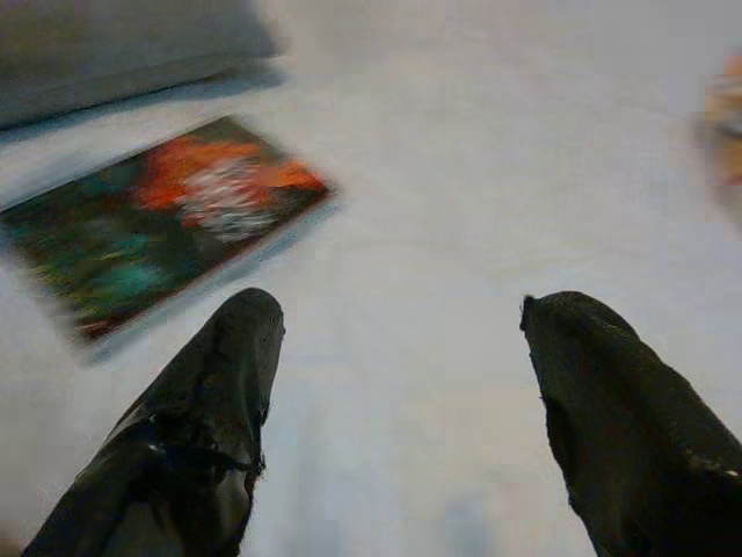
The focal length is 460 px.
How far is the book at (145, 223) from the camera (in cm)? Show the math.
Real size ≈ 18.8 cm
Edges: (38, 282), (282, 150)
Apparent size = √((282 - 38)² + (282 - 150)²) = 277 px
Depth = focal length · real size / apparent size = 460 · 18.8 / 277 = 31.2 cm
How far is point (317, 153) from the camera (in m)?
0.39
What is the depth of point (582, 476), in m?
0.08
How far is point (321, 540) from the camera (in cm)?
22.4
